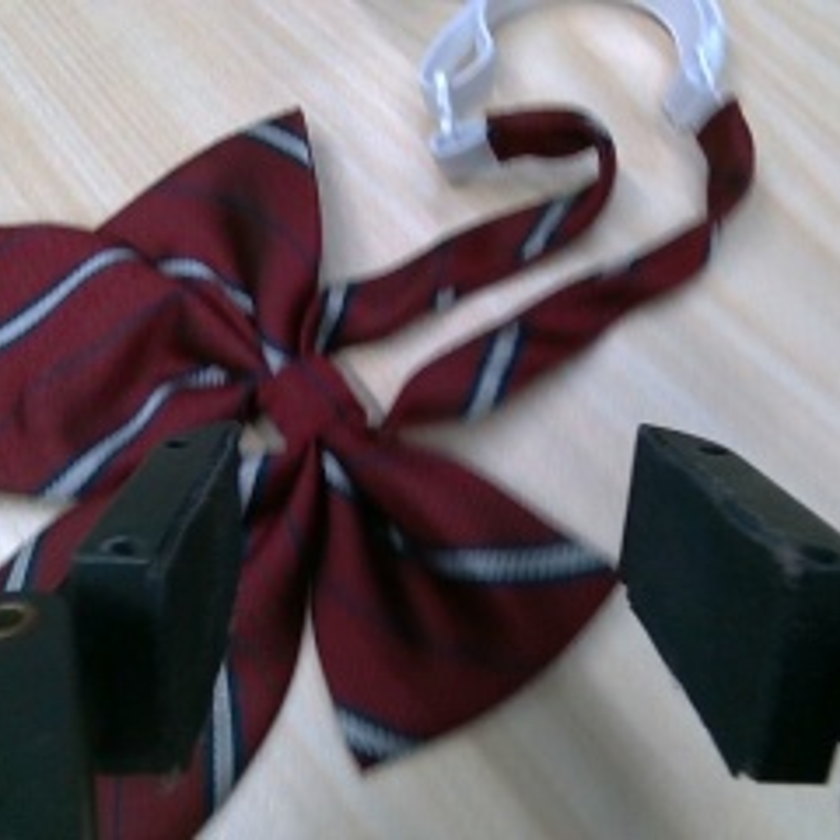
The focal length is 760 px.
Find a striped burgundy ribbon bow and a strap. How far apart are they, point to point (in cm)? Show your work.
Striped burgundy ribbon bow: pixel (120, 334), depth ~ 15.1 cm
Strap: pixel (456, 75), depth ~ 17.5 cm
Offset across the image ~ 9.4 cm
Depth offset = 17.5 - 15.1 = 2.4 cm
Total distance = sqrt(offset across the image**2 + depth offset**2) = sqrt(9.4**2 + 2.4**2) = 9.7 cm
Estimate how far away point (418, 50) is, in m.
0.179
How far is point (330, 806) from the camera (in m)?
0.136
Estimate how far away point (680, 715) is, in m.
0.136
